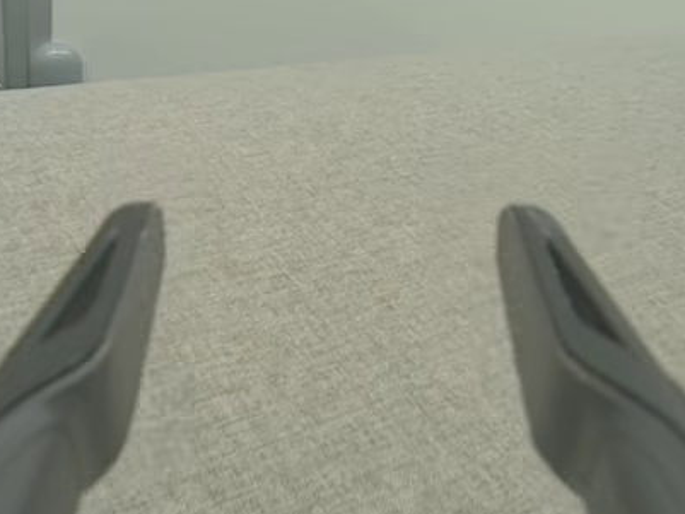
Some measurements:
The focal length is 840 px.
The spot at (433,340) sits 9 inches from the camera.
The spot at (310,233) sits 10 inches from the camera.
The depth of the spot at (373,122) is 13 inches.
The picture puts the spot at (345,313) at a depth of 9 inches.
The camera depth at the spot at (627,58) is 17 inches.
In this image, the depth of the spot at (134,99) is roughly 12 inches.
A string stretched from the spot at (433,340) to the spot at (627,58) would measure 11 inches.
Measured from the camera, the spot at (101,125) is 11 inches away.
